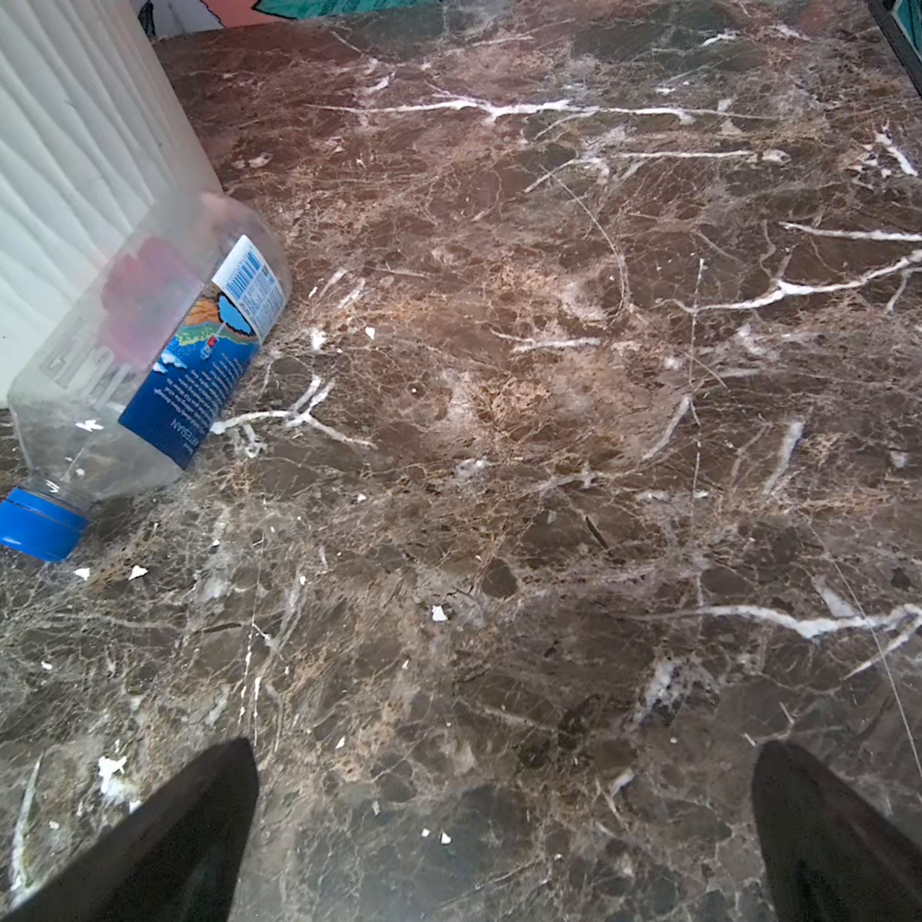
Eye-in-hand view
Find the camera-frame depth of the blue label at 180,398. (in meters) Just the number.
0.242

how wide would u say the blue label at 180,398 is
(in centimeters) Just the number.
3.8

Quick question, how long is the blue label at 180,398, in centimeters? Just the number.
10.1

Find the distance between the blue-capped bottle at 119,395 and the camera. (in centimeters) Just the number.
22.1

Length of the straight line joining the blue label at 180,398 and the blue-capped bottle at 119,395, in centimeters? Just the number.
2.5

